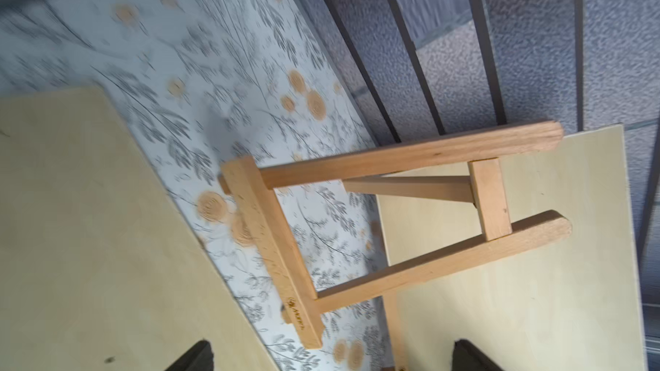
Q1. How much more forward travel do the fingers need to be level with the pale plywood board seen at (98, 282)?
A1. About 0.069 m

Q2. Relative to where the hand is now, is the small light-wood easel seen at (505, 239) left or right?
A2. Right

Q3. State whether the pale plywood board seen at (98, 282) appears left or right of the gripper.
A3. Left

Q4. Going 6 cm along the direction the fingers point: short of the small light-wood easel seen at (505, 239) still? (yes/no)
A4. Yes

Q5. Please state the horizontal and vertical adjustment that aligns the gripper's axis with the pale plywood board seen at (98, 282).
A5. Left by 0.160 m, then down by 0.030 m

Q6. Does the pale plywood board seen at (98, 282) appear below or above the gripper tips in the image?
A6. Above

